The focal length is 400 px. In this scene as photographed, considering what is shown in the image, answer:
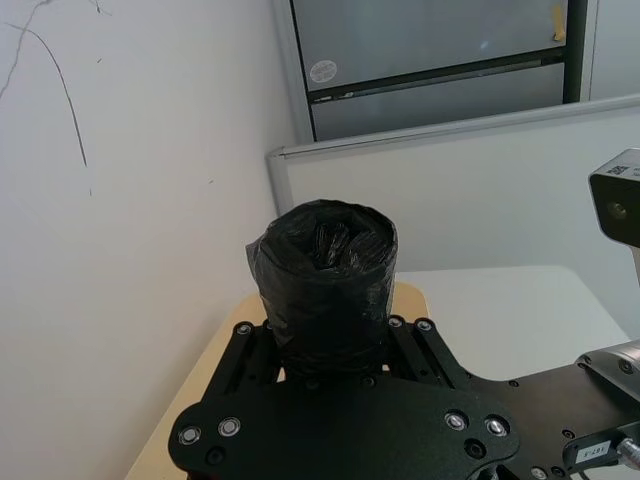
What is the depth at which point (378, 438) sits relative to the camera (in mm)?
107

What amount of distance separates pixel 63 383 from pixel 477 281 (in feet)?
1.90

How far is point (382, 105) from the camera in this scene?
3.049 ft

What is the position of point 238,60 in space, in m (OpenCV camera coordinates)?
(-0.133, -0.298, 0.646)

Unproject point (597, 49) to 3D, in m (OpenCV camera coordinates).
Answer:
(0.577, -0.398, 0.808)

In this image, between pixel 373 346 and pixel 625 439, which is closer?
pixel 373 346

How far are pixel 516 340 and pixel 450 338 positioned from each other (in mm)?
80

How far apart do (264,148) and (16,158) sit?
49.6 centimetres

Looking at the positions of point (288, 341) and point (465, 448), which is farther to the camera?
point (288, 341)

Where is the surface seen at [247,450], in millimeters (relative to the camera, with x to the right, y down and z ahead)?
(-19, 55, 103)

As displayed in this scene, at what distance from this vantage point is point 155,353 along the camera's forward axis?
1.295 ft

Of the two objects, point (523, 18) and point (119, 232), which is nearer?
point (119, 232)

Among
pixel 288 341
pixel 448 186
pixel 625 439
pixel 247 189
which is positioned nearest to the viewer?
pixel 288 341

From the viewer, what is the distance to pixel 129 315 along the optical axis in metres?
0.36

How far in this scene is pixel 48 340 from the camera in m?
0.28

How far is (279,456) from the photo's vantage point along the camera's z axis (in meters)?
0.10

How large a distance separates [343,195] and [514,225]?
1.058 feet

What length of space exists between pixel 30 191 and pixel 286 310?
249 mm

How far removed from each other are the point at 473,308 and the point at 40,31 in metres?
0.57

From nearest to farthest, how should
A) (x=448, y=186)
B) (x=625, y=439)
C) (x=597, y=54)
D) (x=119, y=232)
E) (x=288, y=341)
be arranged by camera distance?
(x=288, y=341) → (x=625, y=439) → (x=119, y=232) → (x=448, y=186) → (x=597, y=54)

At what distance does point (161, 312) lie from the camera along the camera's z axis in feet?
1.34

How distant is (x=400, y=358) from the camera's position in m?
0.14

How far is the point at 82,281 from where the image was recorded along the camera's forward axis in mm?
314
